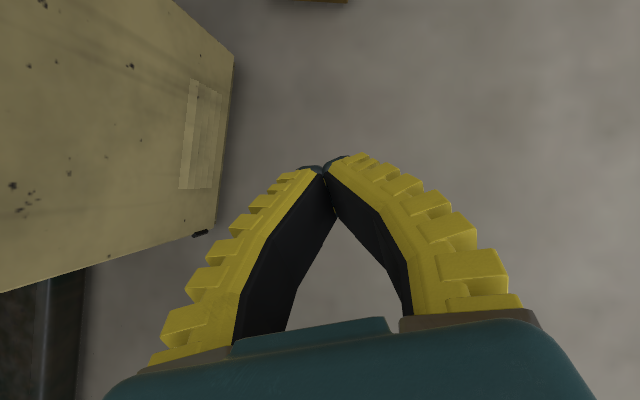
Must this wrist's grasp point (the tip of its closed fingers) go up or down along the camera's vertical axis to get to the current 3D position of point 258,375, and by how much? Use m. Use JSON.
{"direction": "down", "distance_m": 0.032}

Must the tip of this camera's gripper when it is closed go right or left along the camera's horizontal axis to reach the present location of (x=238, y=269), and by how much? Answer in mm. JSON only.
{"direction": "left", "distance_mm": 29}

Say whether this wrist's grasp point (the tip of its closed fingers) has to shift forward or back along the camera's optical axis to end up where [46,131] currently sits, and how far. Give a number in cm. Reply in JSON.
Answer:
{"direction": "forward", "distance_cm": 18.3}

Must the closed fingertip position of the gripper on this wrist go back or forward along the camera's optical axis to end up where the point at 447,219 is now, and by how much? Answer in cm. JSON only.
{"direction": "back", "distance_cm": 6.1}

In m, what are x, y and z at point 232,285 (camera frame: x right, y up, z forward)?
(-0.025, -0.024, 0.085)

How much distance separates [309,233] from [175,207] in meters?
0.513

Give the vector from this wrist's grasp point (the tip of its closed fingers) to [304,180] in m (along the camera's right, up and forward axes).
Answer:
(-0.011, 0.004, -0.015)

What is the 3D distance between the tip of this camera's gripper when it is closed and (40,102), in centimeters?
35.3

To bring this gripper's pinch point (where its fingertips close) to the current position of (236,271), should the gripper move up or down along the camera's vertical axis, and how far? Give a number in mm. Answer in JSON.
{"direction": "down", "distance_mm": 25}

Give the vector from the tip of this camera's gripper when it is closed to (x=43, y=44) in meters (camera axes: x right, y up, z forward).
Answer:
(-0.284, 0.153, 0.167)

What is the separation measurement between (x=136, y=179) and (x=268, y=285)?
1.479 feet

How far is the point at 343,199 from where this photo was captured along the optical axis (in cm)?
11.7

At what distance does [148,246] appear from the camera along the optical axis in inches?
19.99

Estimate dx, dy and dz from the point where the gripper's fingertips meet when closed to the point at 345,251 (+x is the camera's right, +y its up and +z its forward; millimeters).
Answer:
(56, -126, 582)

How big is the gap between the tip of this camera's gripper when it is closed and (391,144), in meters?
0.583

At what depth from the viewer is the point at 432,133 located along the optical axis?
0.672 metres

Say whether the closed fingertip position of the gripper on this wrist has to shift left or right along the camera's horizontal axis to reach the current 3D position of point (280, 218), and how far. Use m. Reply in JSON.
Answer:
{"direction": "left", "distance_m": 0.019}

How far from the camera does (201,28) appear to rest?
1.809 feet

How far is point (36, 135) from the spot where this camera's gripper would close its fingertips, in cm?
35.1

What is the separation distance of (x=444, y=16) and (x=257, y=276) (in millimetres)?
756
